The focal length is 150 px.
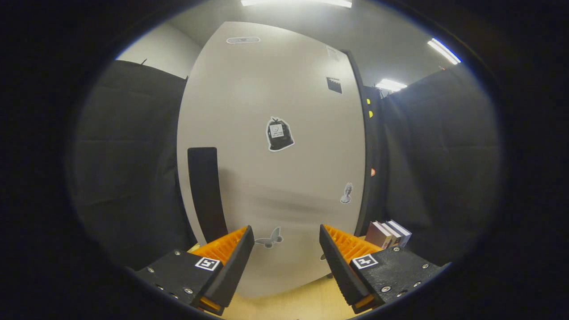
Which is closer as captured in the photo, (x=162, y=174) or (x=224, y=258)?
(x=224, y=258)

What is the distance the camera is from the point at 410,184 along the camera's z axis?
29.89 inches

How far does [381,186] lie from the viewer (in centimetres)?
99.7

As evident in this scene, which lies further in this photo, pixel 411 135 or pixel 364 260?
pixel 411 135

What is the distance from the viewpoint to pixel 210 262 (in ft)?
0.203

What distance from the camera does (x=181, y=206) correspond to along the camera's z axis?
752 millimetres

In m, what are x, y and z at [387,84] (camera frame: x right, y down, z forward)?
(2.262, -1.973, 2.202)

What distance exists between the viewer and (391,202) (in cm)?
88.6

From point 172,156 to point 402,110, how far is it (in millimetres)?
1793

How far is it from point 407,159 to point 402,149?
109 mm

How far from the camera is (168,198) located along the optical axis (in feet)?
2.250

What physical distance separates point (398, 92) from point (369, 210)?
3.982 feet

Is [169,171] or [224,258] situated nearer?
[224,258]

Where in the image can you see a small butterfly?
(270,241)

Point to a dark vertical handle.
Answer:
[206,195]

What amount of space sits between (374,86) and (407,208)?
4.427 feet

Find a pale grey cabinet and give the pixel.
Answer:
[266,133]

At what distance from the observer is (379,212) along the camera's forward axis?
3.135 ft

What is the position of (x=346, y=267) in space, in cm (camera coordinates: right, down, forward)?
(3.9, 7.7, 6.1)

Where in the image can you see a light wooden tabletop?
(293, 303)

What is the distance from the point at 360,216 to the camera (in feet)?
0.929

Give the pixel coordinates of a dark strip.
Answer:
(368, 152)
